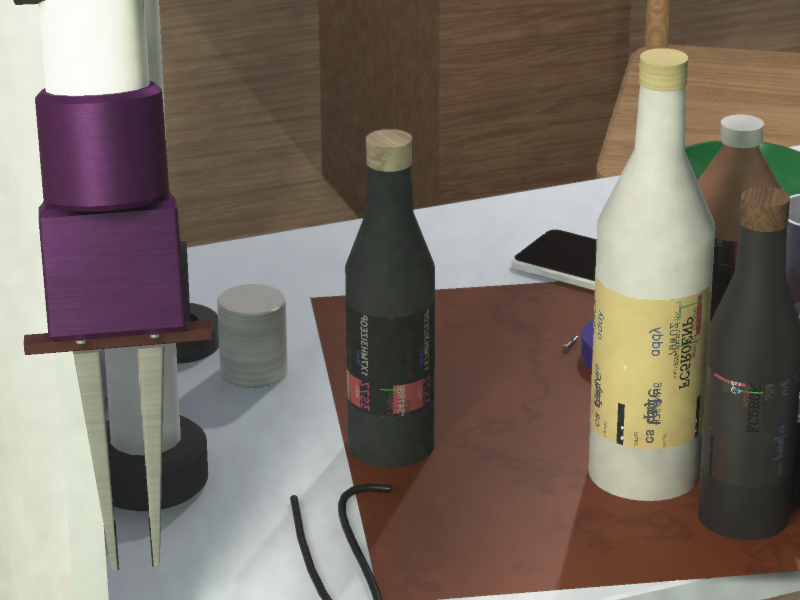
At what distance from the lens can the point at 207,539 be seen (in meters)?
1.611

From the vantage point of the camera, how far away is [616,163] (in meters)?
2.763

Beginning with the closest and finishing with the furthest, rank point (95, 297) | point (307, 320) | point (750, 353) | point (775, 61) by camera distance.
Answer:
point (95, 297) → point (750, 353) → point (307, 320) → point (775, 61)

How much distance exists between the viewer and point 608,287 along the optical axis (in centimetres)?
159.7

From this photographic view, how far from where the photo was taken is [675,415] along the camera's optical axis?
1625 millimetres

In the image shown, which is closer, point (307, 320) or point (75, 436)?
point (75, 436)

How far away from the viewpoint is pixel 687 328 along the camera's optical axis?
1.598 meters

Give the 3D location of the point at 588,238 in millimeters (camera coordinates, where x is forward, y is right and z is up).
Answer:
(1992, 151, 49)

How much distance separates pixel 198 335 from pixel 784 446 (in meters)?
0.550

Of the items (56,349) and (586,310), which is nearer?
(56,349)

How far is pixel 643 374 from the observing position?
63.31 inches

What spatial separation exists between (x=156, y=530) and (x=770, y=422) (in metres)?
0.524

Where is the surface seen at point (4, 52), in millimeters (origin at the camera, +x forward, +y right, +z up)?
(1310, -209, 131)

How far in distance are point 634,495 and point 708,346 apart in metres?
0.132

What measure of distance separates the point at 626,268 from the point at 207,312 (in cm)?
40.1

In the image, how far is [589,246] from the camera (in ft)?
6.494

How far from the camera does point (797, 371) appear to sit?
5.139 ft
